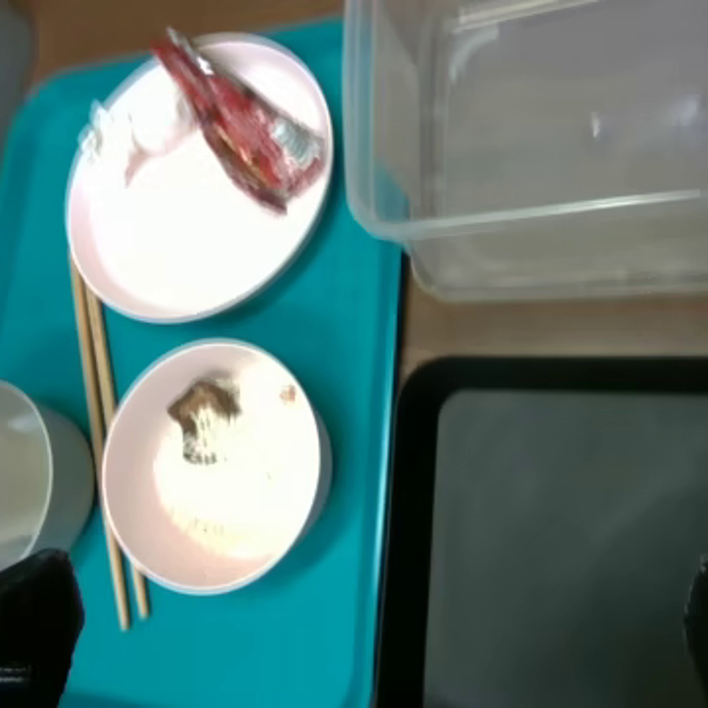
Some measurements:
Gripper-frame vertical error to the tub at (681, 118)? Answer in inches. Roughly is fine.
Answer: The TCP, moving up or down in the end effector's frame to center on the tub at (681, 118), needs to go 2 in up.
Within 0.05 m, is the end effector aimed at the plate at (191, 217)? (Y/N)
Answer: N.
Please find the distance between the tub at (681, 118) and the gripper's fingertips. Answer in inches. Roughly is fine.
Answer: Looks like 12 in.
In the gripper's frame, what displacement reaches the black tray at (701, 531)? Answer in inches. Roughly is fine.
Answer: The gripper should go 5 in to the right, 4 in down and 6 in forward.
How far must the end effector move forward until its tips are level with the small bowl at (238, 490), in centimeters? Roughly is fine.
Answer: The small bowl at (238, 490): 20 cm.
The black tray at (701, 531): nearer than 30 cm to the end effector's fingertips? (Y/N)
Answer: Y.
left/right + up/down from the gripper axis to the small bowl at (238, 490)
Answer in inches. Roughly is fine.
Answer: Aligning the claw with the small bowl at (238, 490) in gripper coordinates takes 3 in to the left and 5 in down.
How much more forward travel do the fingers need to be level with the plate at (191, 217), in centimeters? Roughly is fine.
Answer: 32 cm in the pointing direction.
